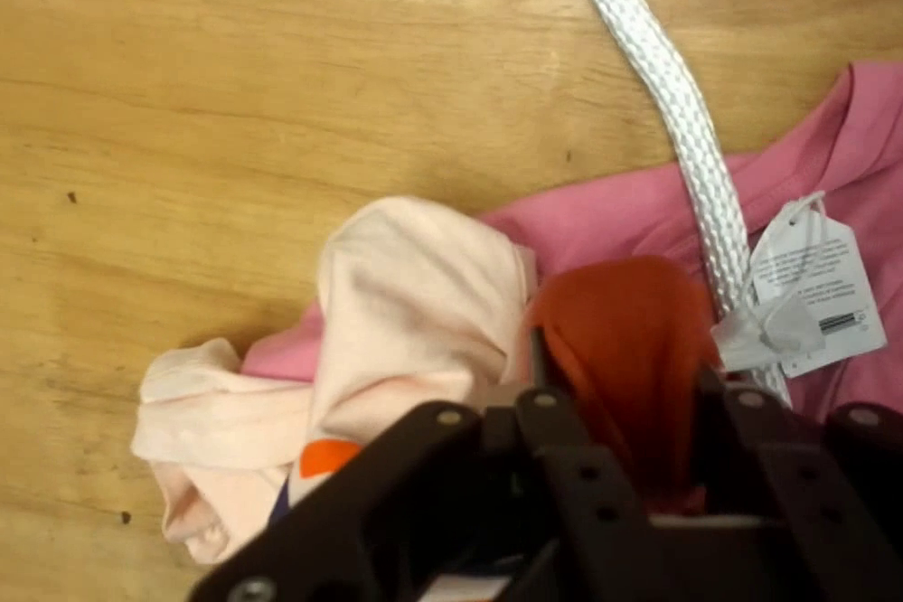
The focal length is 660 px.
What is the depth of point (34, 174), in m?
0.271
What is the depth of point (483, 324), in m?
0.193
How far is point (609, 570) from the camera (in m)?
0.076
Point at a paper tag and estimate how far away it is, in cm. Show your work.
Location: (834, 291)
Edges: (791, 220), (836, 362)
Size in the image = sqrt((836 - 791)^2 + (362 - 220)^2) = 149 px
Real size ≈ 4.6 cm
Distance from the camera = focal length * real size / size in the image = 660 * 4.6 / 149 = 20.4 cm
